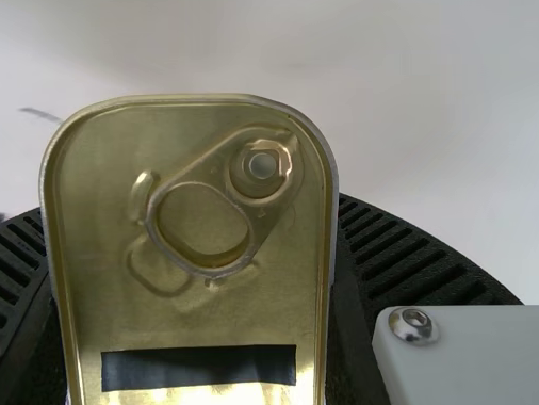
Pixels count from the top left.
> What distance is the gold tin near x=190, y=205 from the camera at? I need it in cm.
~7.7 centimeters
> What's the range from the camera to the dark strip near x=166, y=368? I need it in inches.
~3.3 inches
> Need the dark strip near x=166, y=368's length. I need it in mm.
~38 millimeters
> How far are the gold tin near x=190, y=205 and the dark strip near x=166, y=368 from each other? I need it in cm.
~3.4 centimeters
